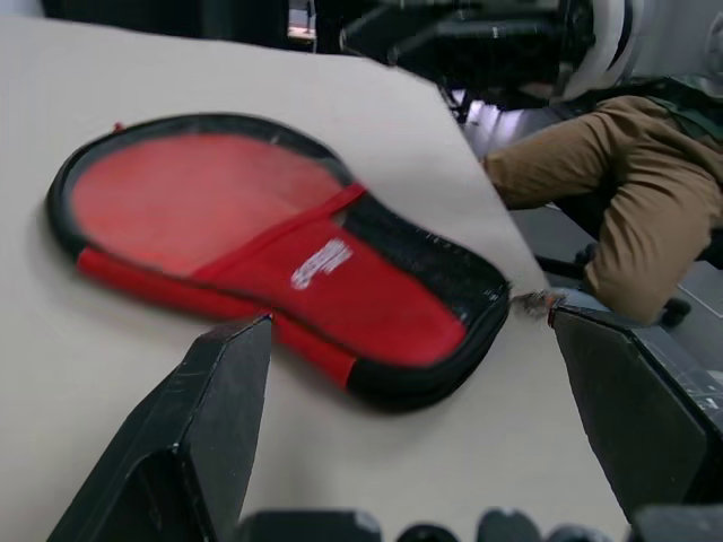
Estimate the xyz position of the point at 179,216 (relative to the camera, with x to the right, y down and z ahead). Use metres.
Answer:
(-0.089, -0.028, 0.217)

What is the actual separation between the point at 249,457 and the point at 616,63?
0.222 meters

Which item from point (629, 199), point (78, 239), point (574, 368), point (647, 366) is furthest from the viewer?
point (629, 199)

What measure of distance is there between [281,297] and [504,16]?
14.4cm

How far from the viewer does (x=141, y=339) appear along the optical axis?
0.164m

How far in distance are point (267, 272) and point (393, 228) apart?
0.248 ft

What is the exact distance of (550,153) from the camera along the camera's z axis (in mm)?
969

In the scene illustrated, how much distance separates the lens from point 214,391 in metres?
0.068

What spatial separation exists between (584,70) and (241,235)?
0.172 metres

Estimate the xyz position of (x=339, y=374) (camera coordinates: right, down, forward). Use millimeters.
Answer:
(-8, 37, 163)

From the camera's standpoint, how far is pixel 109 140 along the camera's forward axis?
24.8 cm

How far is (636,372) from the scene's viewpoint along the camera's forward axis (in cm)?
7.2

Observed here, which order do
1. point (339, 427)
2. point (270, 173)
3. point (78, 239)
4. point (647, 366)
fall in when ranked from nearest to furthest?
point (647, 366) → point (339, 427) → point (78, 239) → point (270, 173)

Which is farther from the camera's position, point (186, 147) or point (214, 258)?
point (186, 147)

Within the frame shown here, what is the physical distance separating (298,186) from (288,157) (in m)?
0.033

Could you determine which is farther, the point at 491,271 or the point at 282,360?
the point at 491,271

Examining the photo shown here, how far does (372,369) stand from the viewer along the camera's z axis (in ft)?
0.534

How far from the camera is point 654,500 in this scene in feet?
0.221

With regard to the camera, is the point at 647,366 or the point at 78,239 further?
the point at 78,239

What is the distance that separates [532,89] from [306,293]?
0.440 feet

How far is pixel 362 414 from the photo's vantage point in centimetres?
15.7

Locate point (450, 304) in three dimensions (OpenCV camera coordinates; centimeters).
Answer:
(3.9, 1.4, 20.0)

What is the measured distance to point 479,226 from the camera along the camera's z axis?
0.870 feet
